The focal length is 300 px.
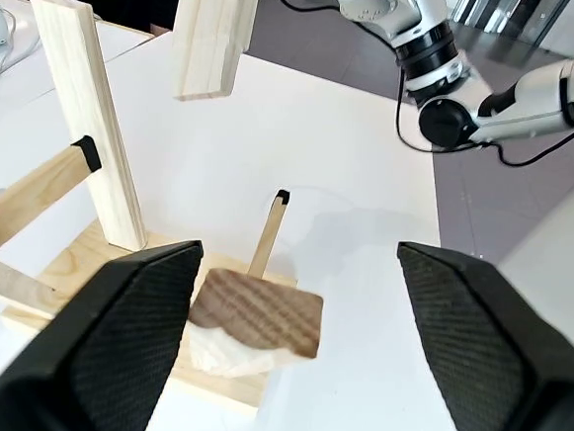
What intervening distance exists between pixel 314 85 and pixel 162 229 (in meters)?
0.527

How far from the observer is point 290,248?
383mm

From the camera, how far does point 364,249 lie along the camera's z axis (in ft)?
1.316

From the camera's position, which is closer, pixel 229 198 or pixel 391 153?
pixel 229 198

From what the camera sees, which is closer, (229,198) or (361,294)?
(361,294)

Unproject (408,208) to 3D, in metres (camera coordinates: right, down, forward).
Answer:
(0.195, -0.011, 0.474)

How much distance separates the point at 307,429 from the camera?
25.3 cm

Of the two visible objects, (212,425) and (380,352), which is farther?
(380,352)

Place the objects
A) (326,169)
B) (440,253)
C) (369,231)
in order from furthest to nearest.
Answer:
(326,169) → (369,231) → (440,253)

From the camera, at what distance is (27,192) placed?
0.640 feet

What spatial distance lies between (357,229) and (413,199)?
137 mm

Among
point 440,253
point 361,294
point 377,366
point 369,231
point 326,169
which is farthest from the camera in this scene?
point 326,169

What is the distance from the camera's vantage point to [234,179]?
0.455m

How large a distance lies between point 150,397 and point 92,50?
21.5 cm

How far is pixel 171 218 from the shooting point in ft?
1.263

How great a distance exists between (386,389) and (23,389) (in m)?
0.314

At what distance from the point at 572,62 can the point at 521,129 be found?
6.9 centimetres

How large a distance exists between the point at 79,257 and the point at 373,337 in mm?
313

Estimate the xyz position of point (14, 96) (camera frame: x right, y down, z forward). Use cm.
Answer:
(-44.1, -19.2, 50.4)

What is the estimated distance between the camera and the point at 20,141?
43.6cm

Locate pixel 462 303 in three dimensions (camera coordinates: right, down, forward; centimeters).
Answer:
(3.7, 1.9, 6.2)

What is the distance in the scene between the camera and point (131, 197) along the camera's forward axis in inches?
10.65

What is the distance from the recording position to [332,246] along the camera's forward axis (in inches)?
15.60
